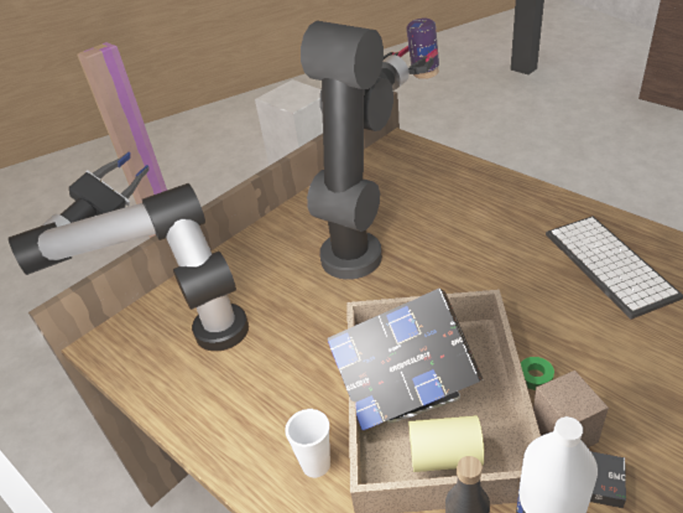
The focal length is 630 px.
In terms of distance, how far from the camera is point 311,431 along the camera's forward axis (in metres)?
1.042

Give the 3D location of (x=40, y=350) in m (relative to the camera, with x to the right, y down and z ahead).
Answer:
(-1.026, 0.320, 2.234)

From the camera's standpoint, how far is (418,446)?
3.145 feet

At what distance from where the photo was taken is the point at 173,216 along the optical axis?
1193mm

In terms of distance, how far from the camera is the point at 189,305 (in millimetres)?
1188

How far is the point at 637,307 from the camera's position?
47.92 inches

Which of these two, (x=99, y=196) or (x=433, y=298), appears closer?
(x=433, y=298)

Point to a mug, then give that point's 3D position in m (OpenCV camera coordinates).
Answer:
(444, 442), at (0.159, 0.286, 0.957)

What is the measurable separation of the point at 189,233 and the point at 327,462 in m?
0.489

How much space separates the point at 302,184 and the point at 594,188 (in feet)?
4.899

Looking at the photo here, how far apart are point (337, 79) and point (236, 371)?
22.92 inches

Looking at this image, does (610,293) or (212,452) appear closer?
(212,452)

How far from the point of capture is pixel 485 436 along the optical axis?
41.60 inches

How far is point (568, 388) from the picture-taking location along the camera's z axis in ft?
3.269

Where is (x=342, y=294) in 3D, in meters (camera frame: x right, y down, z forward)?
(0.002, 0.082, 1.365)

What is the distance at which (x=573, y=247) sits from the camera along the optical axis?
4.505ft

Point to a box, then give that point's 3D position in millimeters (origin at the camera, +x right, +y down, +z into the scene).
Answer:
(569, 403), at (362, 233, 975)

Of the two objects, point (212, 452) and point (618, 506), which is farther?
point (212, 452)

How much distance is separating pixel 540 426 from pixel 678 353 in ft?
1.090
